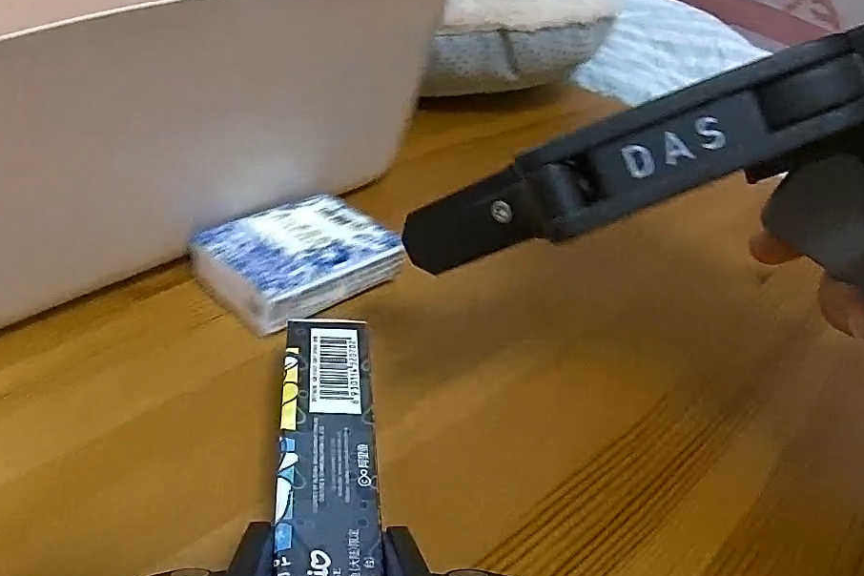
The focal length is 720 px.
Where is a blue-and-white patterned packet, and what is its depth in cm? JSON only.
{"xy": [298, 260], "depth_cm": 23.8}
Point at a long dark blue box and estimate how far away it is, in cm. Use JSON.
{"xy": [325, 457], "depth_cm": 15.4}
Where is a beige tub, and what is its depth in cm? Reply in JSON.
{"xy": [27, 131], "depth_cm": 16.7}
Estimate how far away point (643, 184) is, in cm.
14.0
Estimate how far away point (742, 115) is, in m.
0.126
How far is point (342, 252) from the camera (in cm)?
24.3
